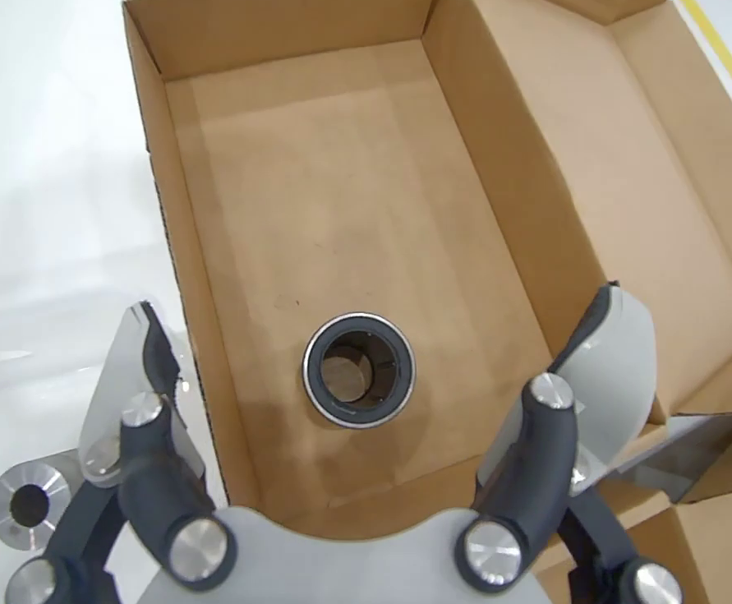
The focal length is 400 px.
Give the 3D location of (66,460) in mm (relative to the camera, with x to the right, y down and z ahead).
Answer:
(-143, 76, 184)

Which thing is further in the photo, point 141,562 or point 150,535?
point 141,562

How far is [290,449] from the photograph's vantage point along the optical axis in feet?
0.753

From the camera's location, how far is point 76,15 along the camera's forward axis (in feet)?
0.896

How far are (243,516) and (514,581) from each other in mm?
41

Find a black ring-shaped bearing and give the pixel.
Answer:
(358, 371)

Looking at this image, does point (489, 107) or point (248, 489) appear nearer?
point (248, 489)

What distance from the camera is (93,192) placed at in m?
0.249

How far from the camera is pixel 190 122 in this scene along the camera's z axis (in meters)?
0.261

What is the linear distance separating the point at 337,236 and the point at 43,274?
0.183 m

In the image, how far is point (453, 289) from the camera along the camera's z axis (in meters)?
0.261

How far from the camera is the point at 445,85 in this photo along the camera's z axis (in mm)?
285

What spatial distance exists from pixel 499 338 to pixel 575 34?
0.251m

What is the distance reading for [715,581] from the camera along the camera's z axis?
18.2 centimetres

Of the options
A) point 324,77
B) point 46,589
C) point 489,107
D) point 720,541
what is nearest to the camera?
point 46,589

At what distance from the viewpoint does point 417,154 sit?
0.278 meters

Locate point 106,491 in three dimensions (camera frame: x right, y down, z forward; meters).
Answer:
(-0.056, 0.041, 0.084)

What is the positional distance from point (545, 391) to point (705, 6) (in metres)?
2.006
